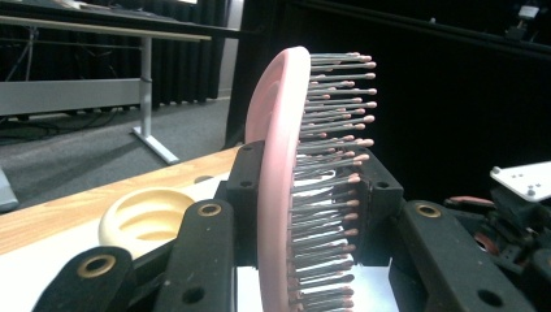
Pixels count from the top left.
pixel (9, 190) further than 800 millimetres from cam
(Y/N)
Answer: Y
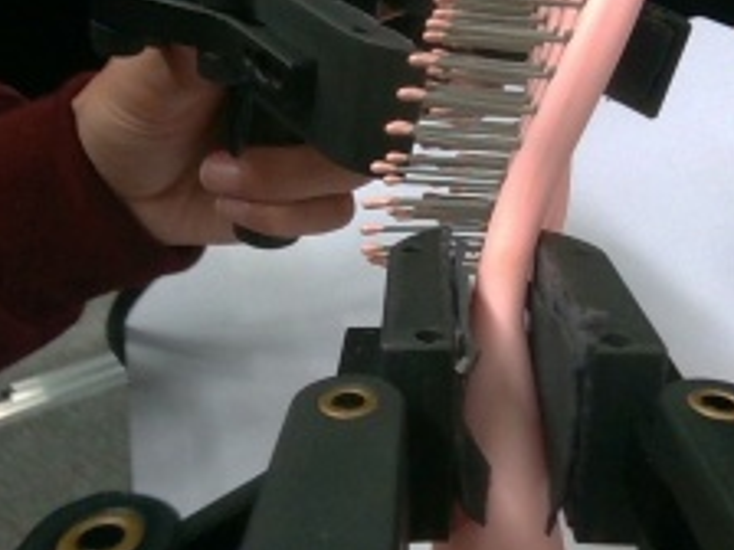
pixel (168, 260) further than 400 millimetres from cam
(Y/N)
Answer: N
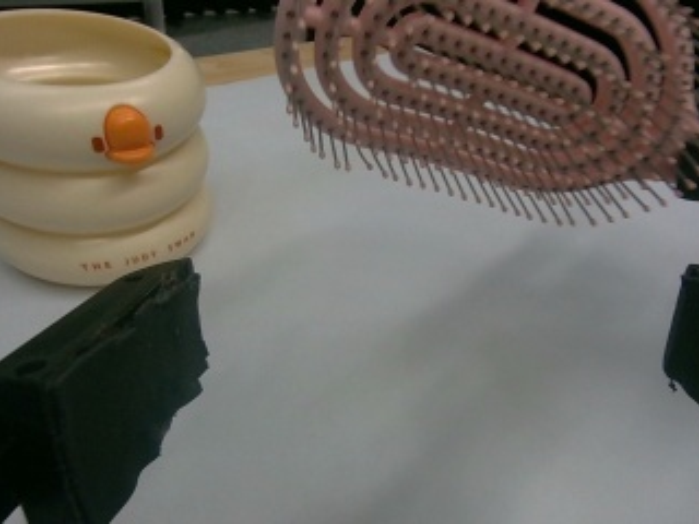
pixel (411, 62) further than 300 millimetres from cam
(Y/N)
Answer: N
